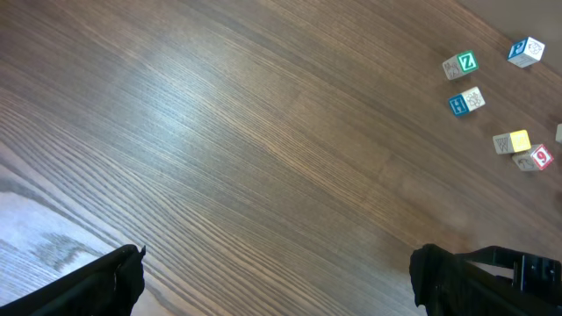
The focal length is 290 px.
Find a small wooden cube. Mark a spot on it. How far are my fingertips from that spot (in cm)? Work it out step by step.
Where the fingertips would meet: at (278, 260), depth: about 9.5 cm
Small wooden cube: at (533, 159), depth: about 42.6 cm
Forward = object depth - fingertip depth = 42.6 - 9.5 = 33.1 cm
Right of the fingertips: about 38.1 cm
Down from the fingertips: about -3.3 cm
Distance = sqrt(forward^2 + right^2 + down^2) = sqrt(33.1^2 + 38.1^2 + (-3.3)^2) = 50.6 cm
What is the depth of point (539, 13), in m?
0.479
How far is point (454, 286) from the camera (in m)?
0.077
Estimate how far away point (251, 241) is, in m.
0.385
